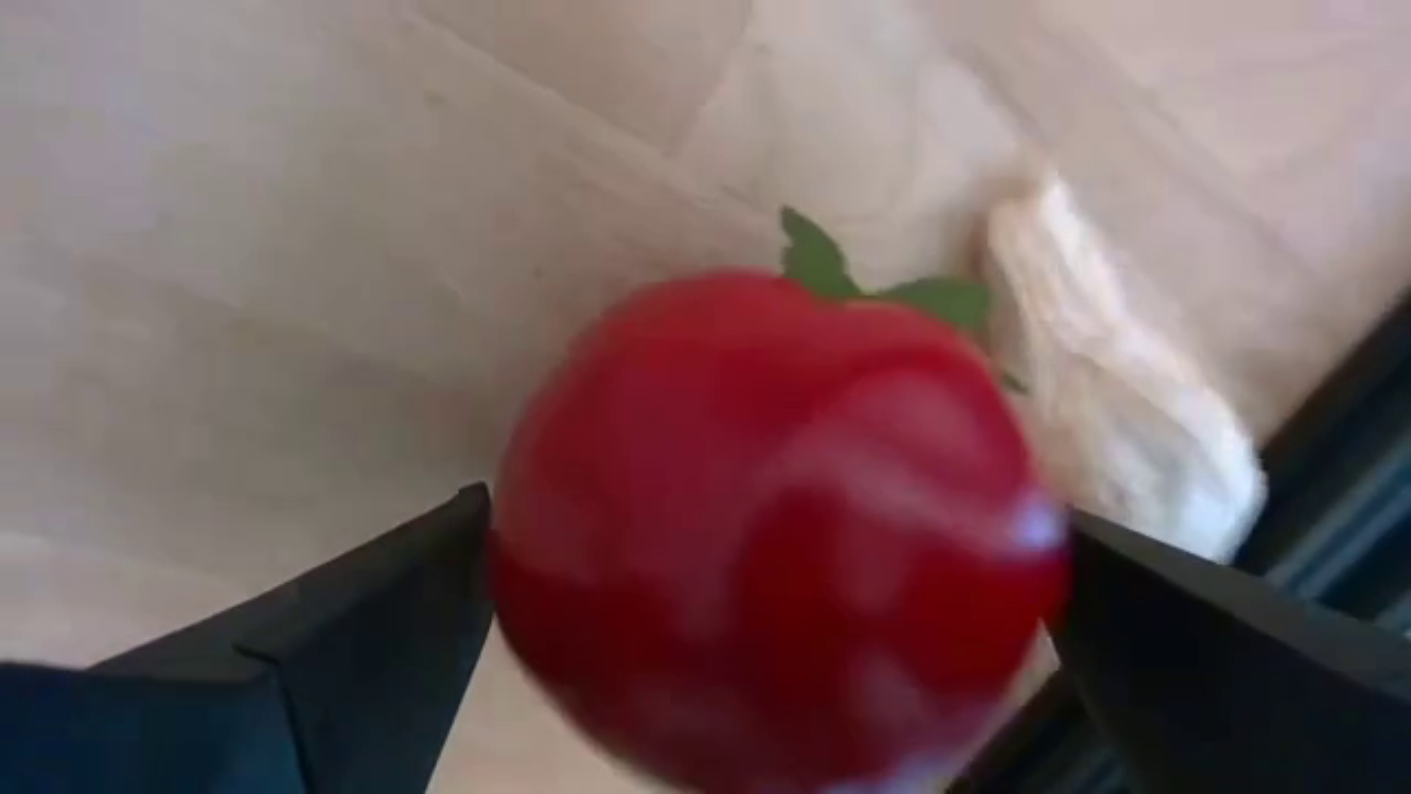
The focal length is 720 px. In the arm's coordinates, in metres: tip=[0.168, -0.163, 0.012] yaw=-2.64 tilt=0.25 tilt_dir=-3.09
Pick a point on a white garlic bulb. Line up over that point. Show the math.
White garlic bulb: pixel (1114, 376)
Where the gripper would land: (776, 522)
Offset right in the image ≈ 0.058 m
Offset up in the image ≈ 0.018 m
Image right, in the arm's axes = (cos(yaw), sin(yaw)) = (cos(-2.64), sin(-2.64)) = (-0.877, -0.481)
Image up, in the arm's axes = (-sin(yaw), cos(yaw)) = (0.481, -0.877)
Move = offset right · image right + offset up · image up = 0.058 · (-0.877, -0.481) + 0.018 · (0.481, -0.877) = (-0.042, -0.044) m
Goal = tip + move = (0.168, -0.163) + (-0.042, -0.044) = (0.126, -0.207) m
Distance to move = √((-0.042)² + (-0.044)²) = 0.061 m
Lined up already (within 0.02 m)? 0.061 ≥ 0.02, so no
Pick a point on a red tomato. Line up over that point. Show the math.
Red tomato: pixel (772, 530)
Where the gripper would land: (776, 522)
Offset right in the image ≈ -0.010 m
Offset up in the image ≈ 0.021 m
Image right, in the arm's axes = (cos(yaw), sin(yaw)) = (cos(-2.64), sin(-2.64)) = (-0.877, -0.481)
Image up, in the arm's axes = (-sin(yaw), cos(yaw)) = (0.481, -0.877)
Move = offset right · image right + offset up · image up = -0.010 · (-0.877, -0.481) + 0.021 · (0.481, -0.877) = (0.019, -0.014) m
Goal = tip + move = (0.168, -0.163) + (0.019, -0.014) = (0.187, -0.177) m
Distance to move = √(0.019² + (-0.014)²) = 0.024 m
Lined up already (within 0.02 m)? 0.024 ≥ 0.02, so no
